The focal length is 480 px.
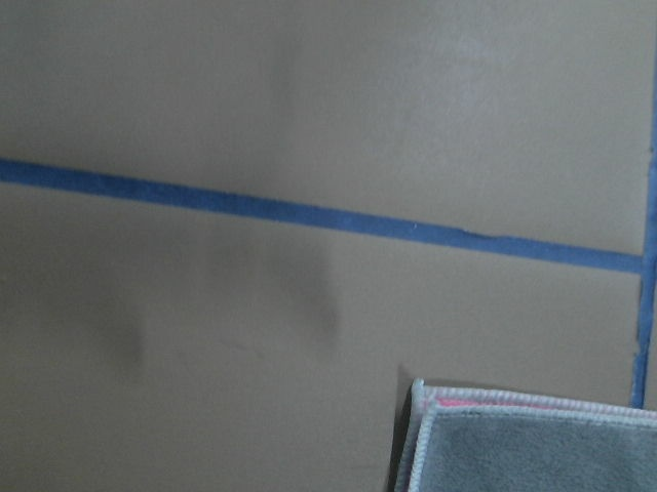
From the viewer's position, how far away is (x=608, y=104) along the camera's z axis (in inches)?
10.06

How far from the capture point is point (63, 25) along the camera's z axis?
209 millimetres

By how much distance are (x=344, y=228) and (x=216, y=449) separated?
0.117 meters

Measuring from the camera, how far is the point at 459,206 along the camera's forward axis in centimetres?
23.8

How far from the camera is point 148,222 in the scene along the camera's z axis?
21.2cm

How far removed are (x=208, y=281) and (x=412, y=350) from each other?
0.335 feet

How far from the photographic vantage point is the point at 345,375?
0.226m

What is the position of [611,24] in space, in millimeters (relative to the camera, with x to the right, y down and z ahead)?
(153, -122, 258)

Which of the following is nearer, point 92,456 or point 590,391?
point 92,456

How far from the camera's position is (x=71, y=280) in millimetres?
206

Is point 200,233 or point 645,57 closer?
point 200,233

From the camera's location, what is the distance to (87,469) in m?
0.205

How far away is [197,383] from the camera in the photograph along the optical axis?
0.214 m

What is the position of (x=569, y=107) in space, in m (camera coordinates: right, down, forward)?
(0.127, -0.075, 0.251)

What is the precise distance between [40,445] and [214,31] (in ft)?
0.648

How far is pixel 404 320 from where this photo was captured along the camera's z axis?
0.232m

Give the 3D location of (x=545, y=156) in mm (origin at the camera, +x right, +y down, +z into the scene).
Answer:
(112, -48, 248)

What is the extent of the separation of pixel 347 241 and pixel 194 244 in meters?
0.071

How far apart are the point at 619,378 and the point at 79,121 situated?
294 millimetres

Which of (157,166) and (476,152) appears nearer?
(157,166)

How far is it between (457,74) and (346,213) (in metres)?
0.092
